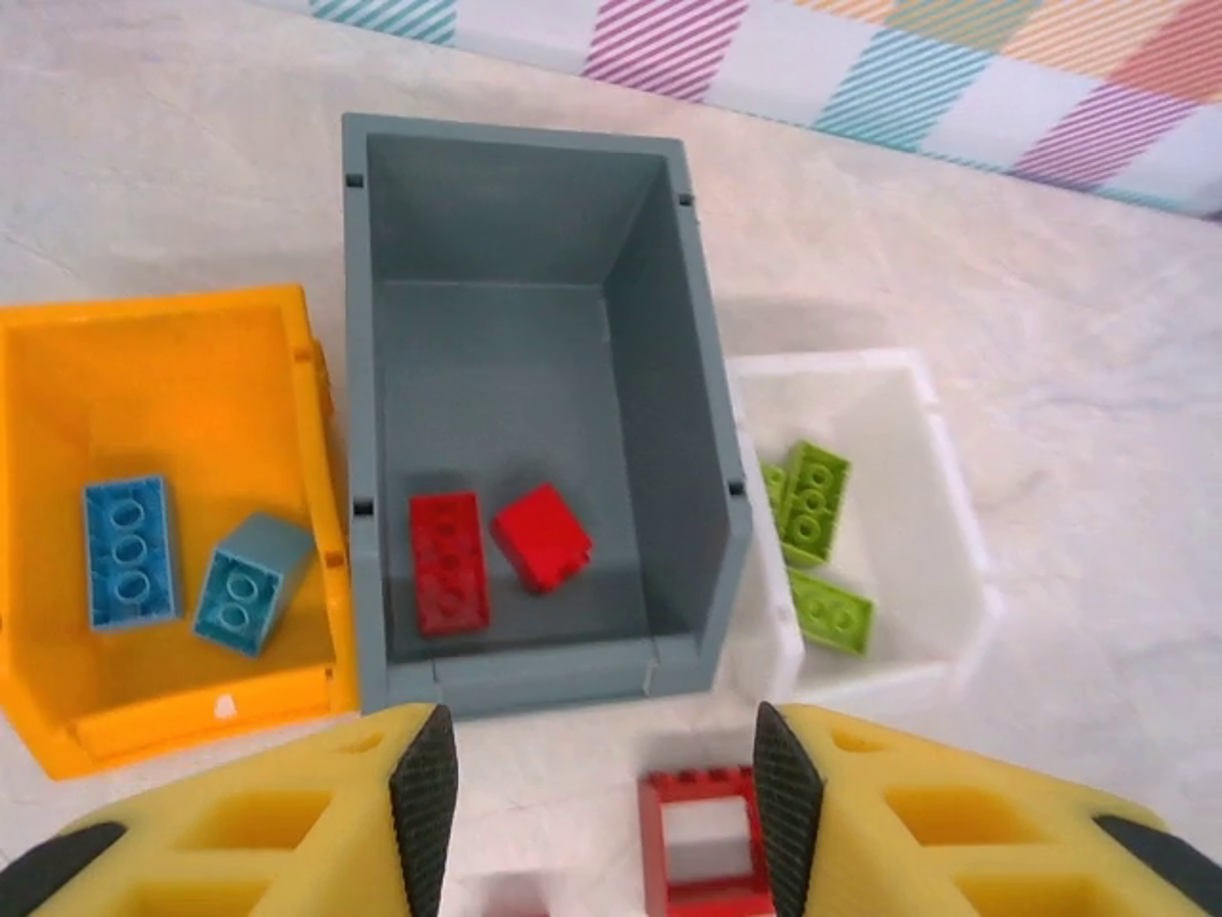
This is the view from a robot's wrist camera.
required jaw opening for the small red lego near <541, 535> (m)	0.036
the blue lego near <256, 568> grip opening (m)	0.036
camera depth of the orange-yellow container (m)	0.359
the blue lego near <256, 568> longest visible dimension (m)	0.060
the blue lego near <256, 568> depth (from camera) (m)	0.323
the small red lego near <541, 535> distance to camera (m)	0.355
